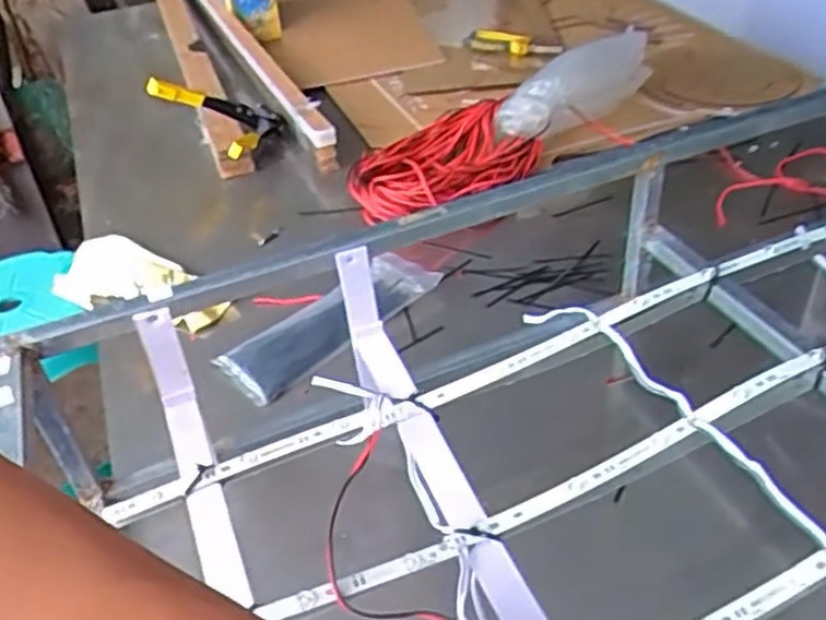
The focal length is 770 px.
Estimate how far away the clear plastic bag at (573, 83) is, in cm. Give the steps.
Opposite edges: (494, 126), (650, 68)
Physical size: about 24.7 cm
Apparent size = sqrt((650 - 494)^2 + (126 - 68)^2) = 166 px
Distance = focal length * physical size / apparent size = 770 * 24.7 / 166 = 114.6 cm
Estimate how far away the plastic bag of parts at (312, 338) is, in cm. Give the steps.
Opposite edges: (235, 387), (424, 268)
Physical size: about 25.6 cm
Apparent size = sqrt((424 - 235)^2 + (387 - 268)^2) = 223 px
Distance = focal length * physical size / apparent size = 770 * 25.6 / 223 = 88.4 cm
